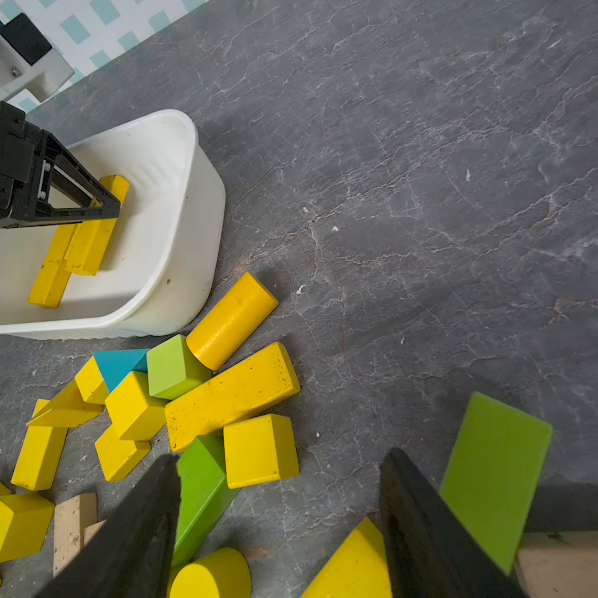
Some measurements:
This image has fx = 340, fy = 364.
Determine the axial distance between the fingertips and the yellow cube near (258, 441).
0.062 meters
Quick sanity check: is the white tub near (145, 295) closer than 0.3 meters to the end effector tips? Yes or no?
Yes
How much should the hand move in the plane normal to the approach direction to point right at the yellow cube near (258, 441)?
Left: 0.010 meters, down: 0.057 meters
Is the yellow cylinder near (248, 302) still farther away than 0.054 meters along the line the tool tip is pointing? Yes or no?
Yes
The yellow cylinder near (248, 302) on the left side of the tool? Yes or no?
Yes
